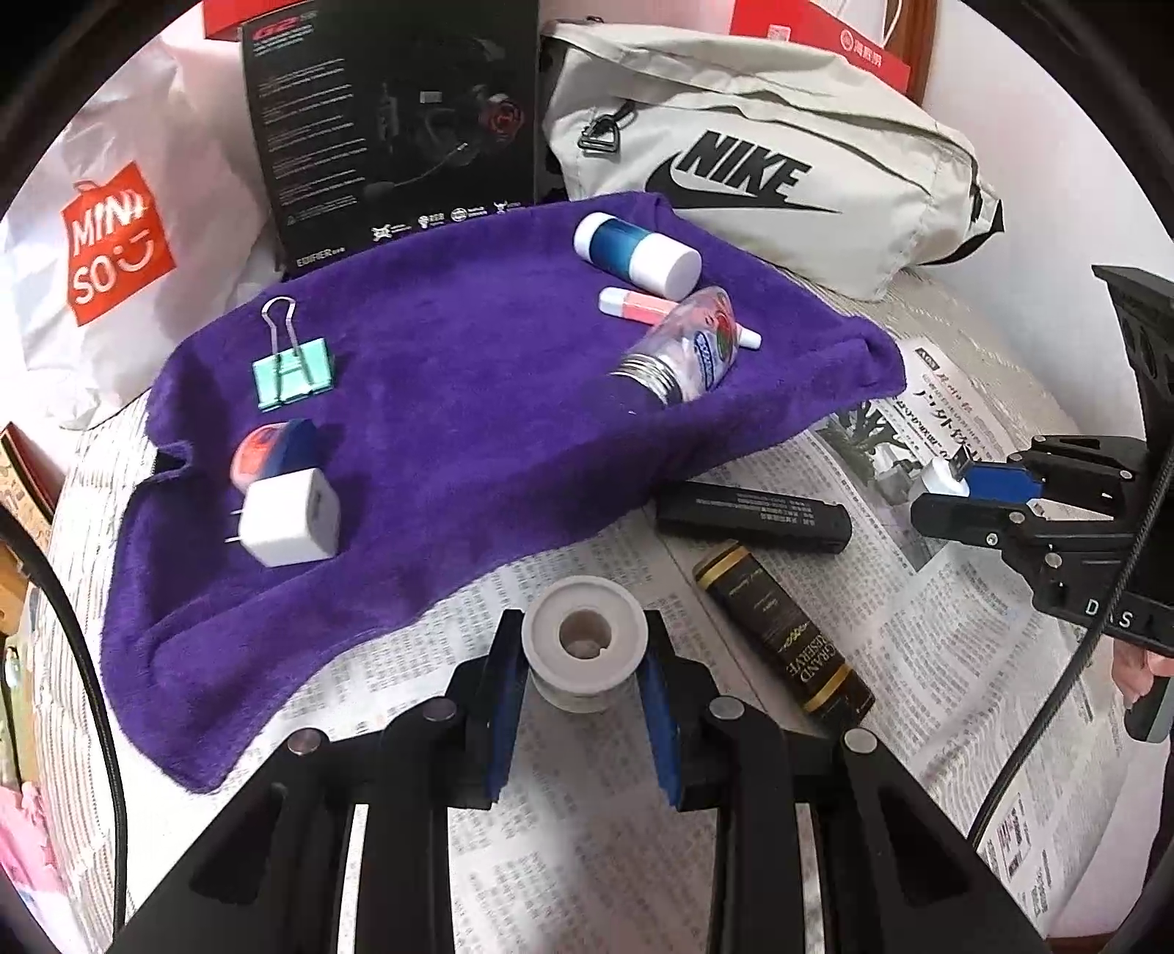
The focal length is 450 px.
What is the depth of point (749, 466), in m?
0.18
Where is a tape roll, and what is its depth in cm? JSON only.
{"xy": [585, 630], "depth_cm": 10.5}
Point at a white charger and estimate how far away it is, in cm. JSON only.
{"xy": [291, 511], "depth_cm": 12.7}
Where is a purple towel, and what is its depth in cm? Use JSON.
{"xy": [470, 428], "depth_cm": 18.1}
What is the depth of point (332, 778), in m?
0.06
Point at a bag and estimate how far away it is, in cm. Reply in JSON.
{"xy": [780, 147], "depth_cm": 22.1}
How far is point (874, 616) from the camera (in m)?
0.14
